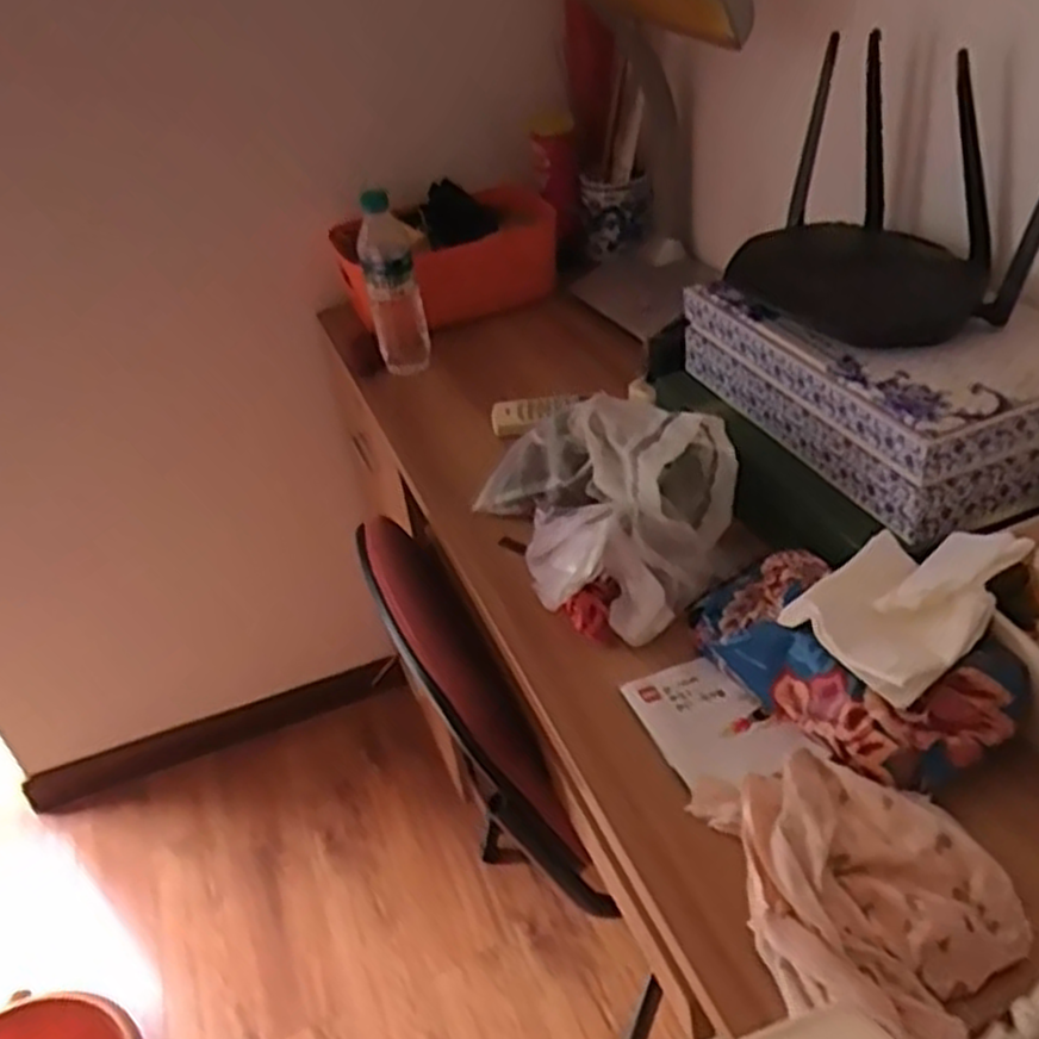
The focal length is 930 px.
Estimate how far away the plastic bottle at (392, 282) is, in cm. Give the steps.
Edges: (383, 189), (396, 374)
Actual size ≈ 23.3 cm
Size in pixels = sqrt((396 - 383)^2 + (374 - 189)^2) = 185 px
Distance = focal length * actual size / size in pixels = 930 * 23.3 / 185 = 117.1 cm
